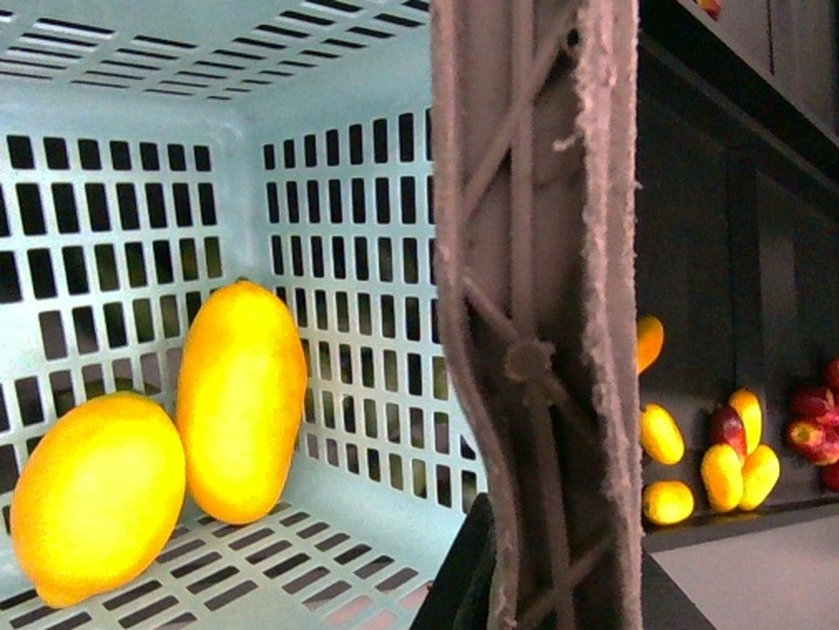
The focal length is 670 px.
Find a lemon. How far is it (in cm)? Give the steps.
Position in the image: (97, 501)
Endpoints: (53, 425), (143, 569)
Size in pixels = sqrt((143 - 53)^2 + (569 - 425)^2) = 170 px
Real size: about 6.8 cm
Depth = focal length * real size / size in pixels = 670 * 6.8 / 170 = 26.8 cm
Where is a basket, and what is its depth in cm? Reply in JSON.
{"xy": [163, 132], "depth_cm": 30.3}
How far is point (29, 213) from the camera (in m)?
0.270
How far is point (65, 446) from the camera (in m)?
0.253
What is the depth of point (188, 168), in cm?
31.4
